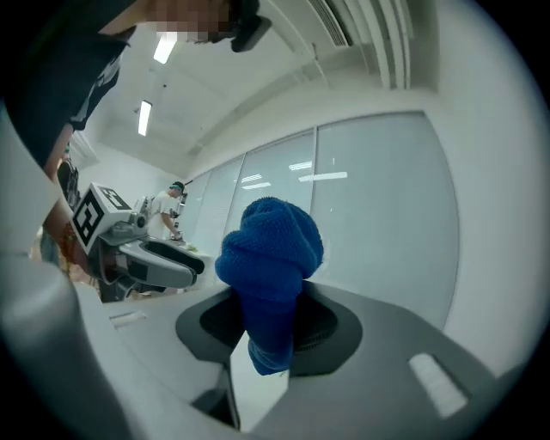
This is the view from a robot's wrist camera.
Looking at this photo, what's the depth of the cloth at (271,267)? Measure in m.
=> 0.07 m
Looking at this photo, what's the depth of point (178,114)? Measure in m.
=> 1.81 m
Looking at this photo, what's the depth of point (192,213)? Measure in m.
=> 2.52 m
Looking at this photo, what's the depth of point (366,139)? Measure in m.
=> 0.84 m
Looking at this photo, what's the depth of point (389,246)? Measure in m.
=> 0.62 m
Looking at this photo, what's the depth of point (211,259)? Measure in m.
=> 1.67 m
